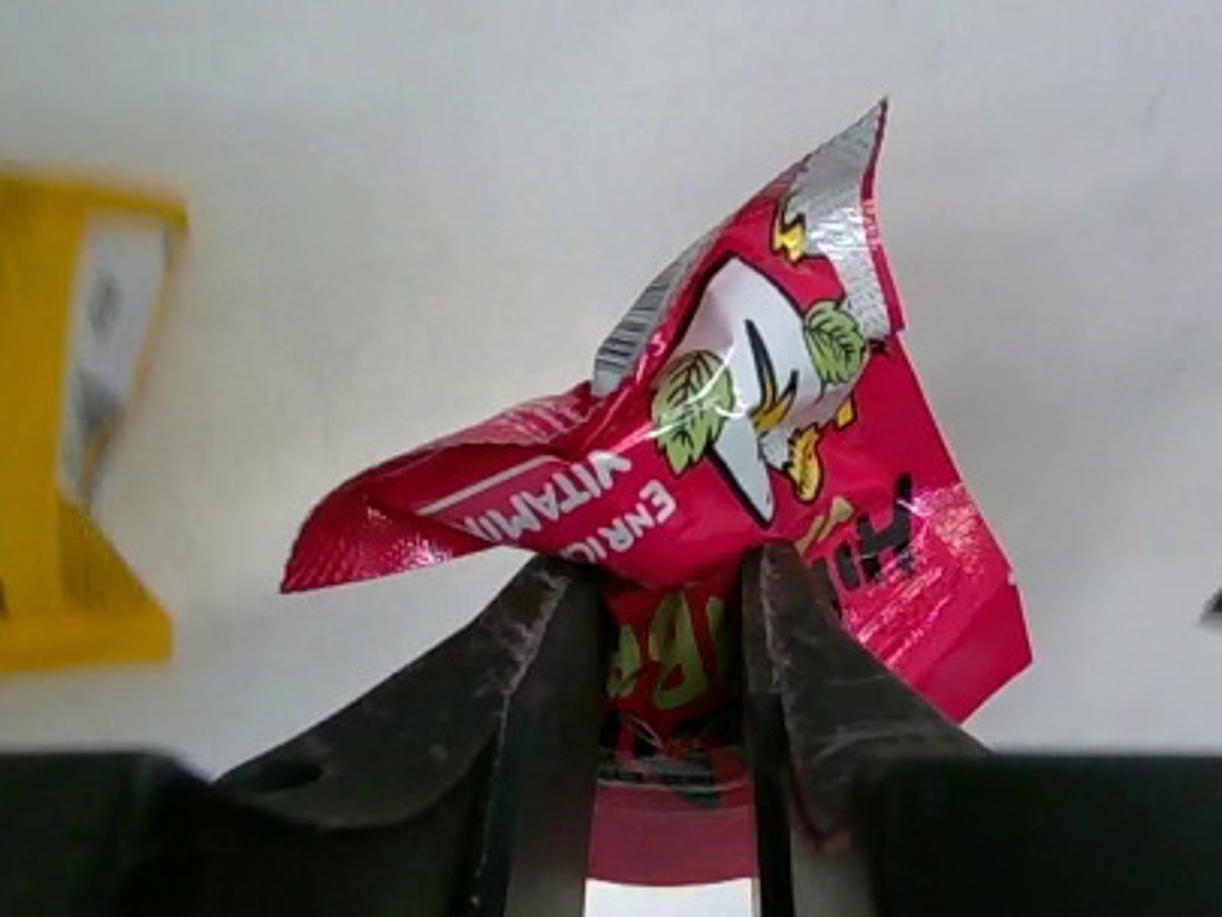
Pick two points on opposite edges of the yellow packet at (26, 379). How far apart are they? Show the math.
Physical size ≈ 12.5 cm
Edge pixels: (16, 670), (34, 169)
Size in pixels = √((34 − 16)² + (670 − 169)²) = 501 px
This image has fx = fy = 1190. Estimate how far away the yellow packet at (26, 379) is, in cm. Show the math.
Depth = focal length × physical size / size in pixels = 1190 × 12.5 / 501 = 29.7 cm
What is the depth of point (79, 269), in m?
0.297
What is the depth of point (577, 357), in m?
0.368
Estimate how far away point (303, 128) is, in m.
0.342
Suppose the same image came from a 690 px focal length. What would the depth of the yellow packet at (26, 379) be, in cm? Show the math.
Depth = focal length × physical size / size in pixels = 690 × 12.5 / 501 = 17.2 cm
